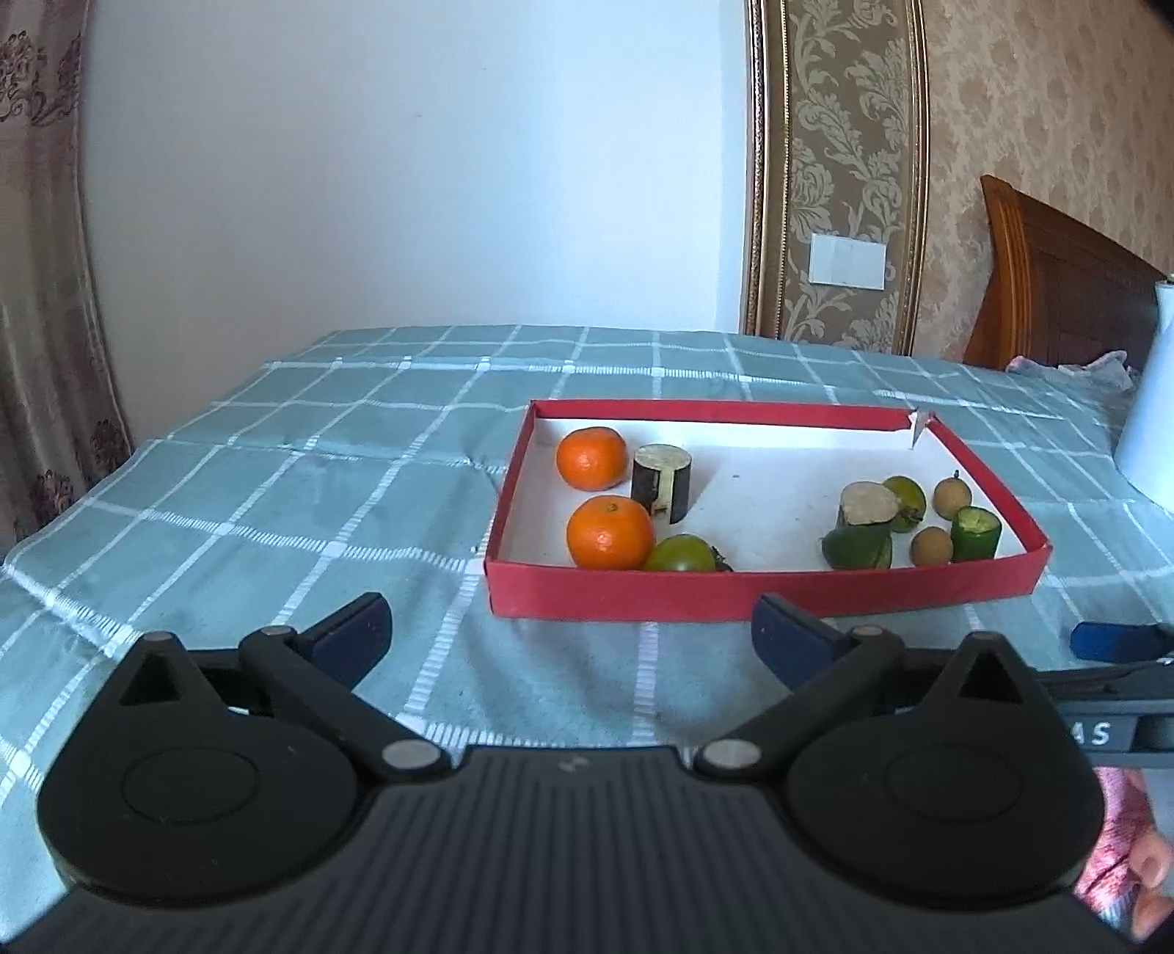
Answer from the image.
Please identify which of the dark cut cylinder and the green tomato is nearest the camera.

the green tomato

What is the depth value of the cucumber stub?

I'd estimate 244 mm.

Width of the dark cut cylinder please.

It's about 32 mm across.

